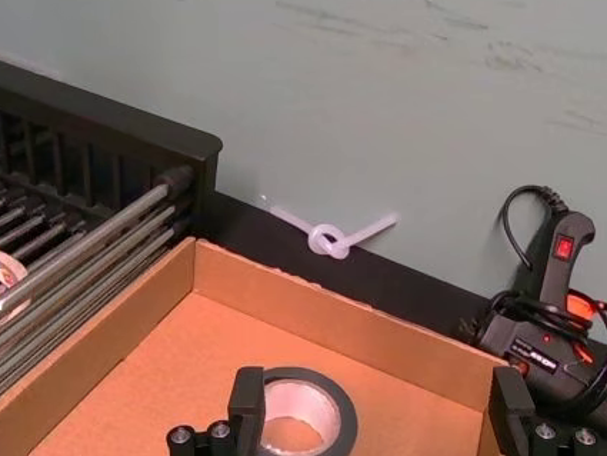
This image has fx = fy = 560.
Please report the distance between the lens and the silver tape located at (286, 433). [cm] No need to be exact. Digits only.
28

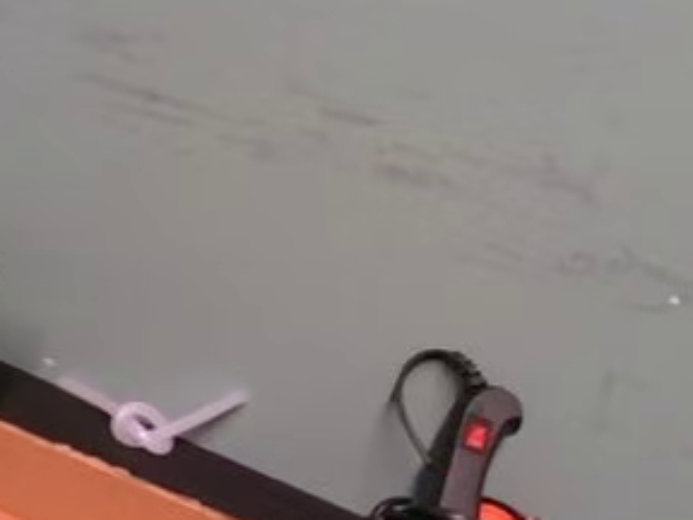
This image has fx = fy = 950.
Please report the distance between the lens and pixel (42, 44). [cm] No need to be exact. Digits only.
44

